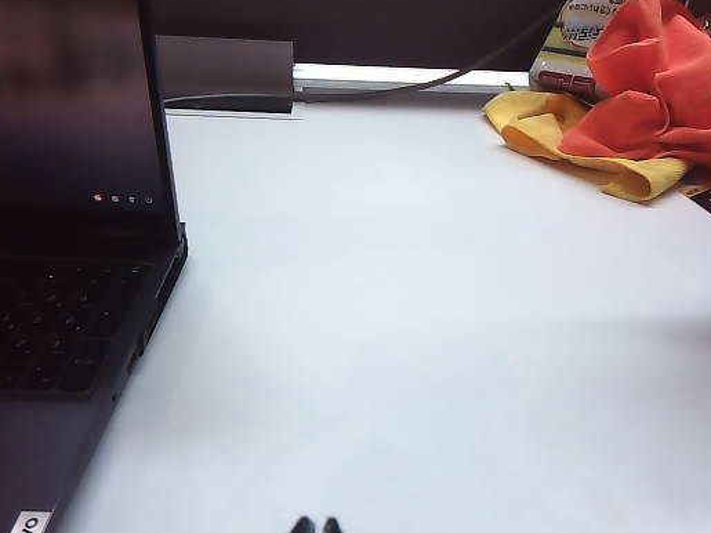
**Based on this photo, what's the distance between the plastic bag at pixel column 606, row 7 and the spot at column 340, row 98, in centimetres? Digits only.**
29.6

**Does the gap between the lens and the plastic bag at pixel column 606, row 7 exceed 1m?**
no

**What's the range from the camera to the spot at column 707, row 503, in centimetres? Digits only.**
26.5

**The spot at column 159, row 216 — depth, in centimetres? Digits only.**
38.1

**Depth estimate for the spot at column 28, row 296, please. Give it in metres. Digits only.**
0.337

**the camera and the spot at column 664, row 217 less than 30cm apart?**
no

